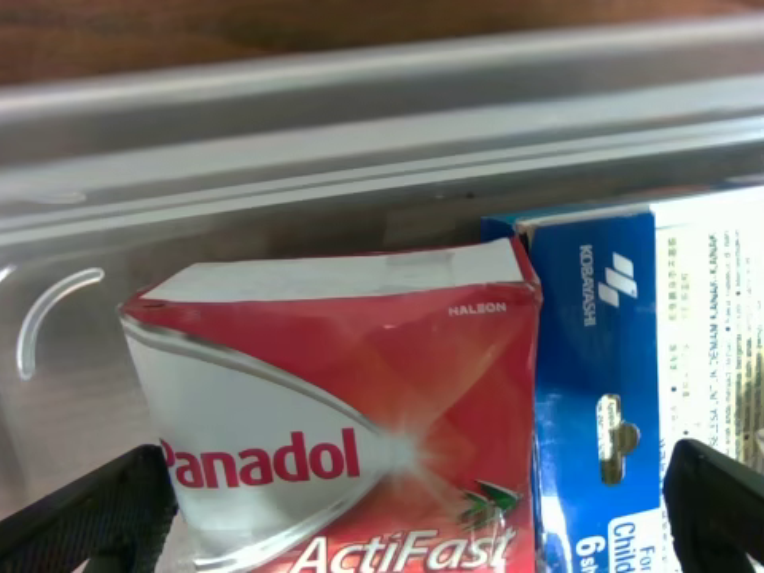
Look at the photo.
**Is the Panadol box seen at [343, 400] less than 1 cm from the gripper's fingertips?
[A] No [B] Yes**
[A] No

